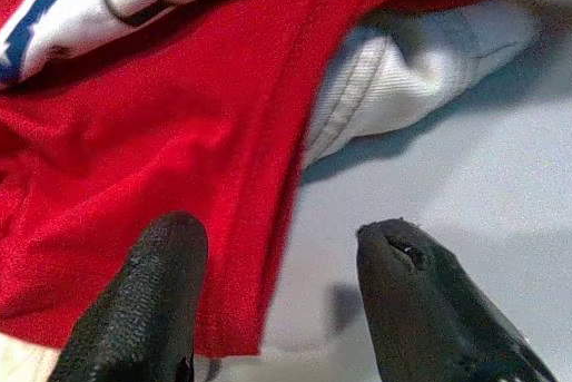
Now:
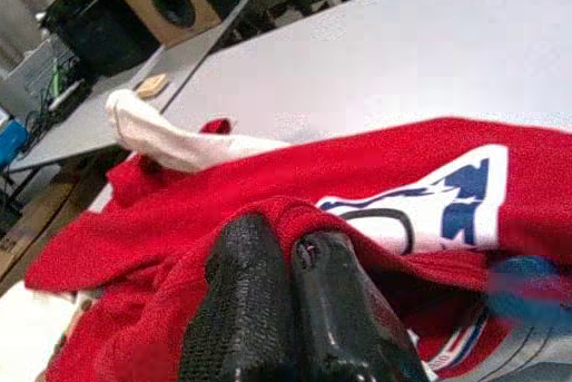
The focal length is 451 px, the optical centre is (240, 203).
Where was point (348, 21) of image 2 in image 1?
out of view
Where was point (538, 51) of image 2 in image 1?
out of view
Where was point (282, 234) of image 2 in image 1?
on the gripper
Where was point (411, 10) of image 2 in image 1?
out of view
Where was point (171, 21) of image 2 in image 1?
out of view
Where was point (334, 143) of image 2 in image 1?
out of view
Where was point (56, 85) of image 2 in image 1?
out of view
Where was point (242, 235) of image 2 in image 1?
on the gripper
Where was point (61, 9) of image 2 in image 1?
out of view
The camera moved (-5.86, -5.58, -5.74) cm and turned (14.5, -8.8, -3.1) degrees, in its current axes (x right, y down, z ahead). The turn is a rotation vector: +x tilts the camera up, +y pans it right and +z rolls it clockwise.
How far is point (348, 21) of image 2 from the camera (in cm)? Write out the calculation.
Match in image 1: out of view, so can't triangulate
Estimated depth: about 55.5 cm
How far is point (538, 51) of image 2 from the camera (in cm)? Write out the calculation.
Match in image 1: out of view, so can't triangulate
Estimated depth: about 33.5 cm
